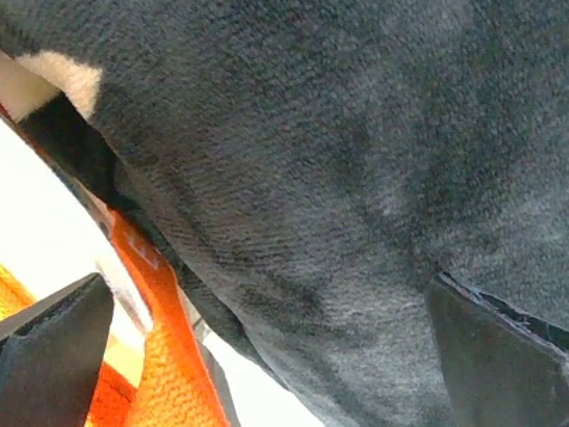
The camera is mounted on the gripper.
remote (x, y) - not in this picture
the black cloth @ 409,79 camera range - 12.4 centimeters
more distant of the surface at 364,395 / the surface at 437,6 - the surface at 364,395
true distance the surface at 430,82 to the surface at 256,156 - 4.9 centimeters
